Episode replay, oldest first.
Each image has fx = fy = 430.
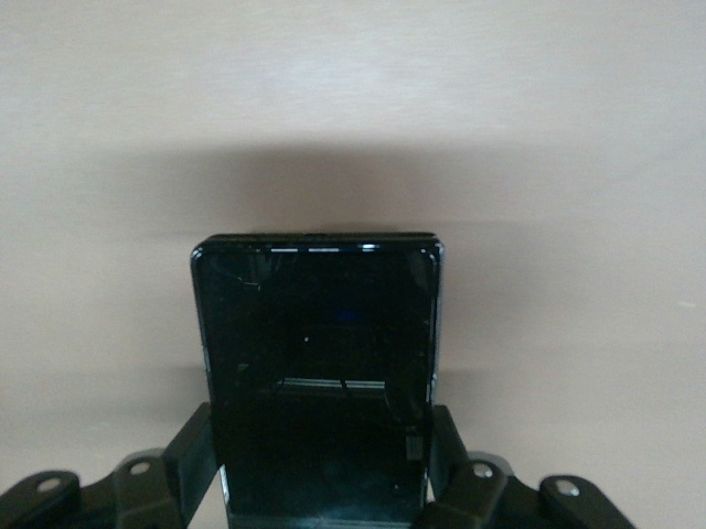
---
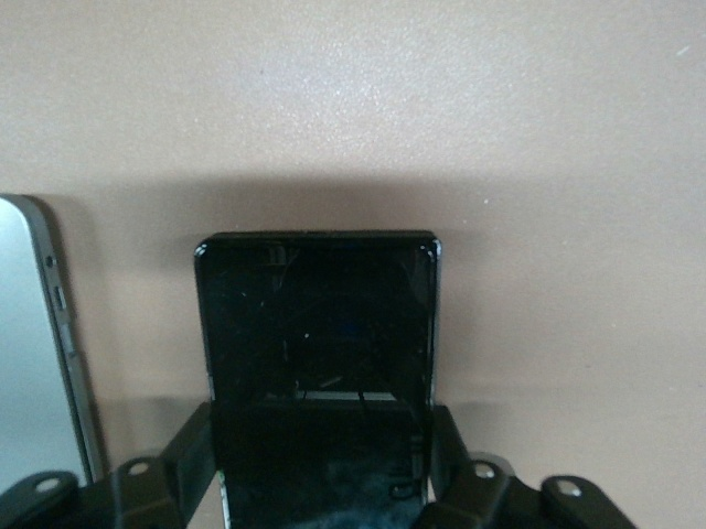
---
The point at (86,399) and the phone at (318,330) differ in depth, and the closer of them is the phone at (318,330).
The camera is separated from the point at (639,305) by 140mm.
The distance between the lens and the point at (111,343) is 146mm.
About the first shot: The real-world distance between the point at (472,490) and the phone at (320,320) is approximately 59mm.
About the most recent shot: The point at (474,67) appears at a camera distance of 124mm.
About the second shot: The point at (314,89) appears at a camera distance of 126mm.
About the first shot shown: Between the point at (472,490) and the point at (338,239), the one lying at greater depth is the point at (338,239).
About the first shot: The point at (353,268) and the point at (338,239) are 9mm apart.
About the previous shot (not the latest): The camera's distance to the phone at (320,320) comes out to 126mm.
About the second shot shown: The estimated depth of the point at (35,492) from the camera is 99mm.
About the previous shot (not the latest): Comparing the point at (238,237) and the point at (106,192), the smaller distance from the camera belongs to the point at (238,237).
